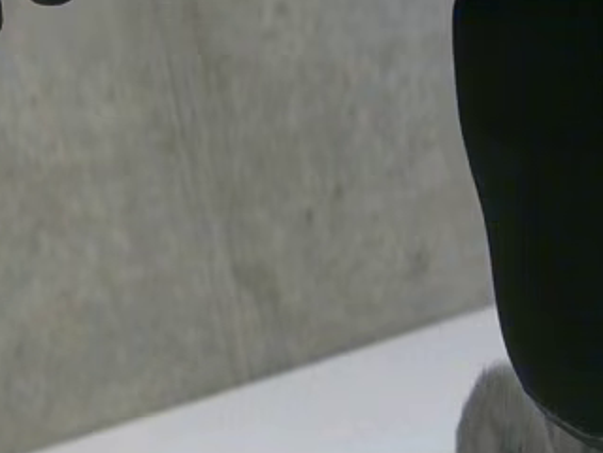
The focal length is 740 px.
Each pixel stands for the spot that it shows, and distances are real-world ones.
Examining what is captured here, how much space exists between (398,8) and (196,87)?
8.63 inches

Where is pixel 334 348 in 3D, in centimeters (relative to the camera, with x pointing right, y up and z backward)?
(3.3, -12.8, -78.1)

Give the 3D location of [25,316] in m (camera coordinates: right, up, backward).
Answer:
(-0.255, -0.082, -0.655)

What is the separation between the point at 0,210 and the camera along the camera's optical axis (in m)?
0.634

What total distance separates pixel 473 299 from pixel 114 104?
0.443 metres

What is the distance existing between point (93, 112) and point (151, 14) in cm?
10.3

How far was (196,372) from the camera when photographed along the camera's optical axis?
0.727 metres

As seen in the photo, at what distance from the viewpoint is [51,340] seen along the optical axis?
2.189ft

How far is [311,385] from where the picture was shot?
726mm

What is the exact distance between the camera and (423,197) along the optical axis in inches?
31.48

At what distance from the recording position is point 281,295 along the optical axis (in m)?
0.752

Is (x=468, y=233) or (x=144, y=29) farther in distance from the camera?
(x=468, y=233)

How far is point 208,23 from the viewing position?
0.687 metres

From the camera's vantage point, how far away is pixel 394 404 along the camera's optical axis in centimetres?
67.8

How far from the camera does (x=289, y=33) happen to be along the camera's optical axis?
0.719 metres

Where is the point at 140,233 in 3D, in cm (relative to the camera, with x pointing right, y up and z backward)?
(-15.2, -0.6, -68.7)

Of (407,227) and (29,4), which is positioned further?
(407,227)

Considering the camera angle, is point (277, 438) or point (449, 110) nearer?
point (277, 438)

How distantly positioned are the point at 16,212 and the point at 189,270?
0.567 feet

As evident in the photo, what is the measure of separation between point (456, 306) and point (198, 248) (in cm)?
30.2

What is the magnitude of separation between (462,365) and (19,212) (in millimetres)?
441
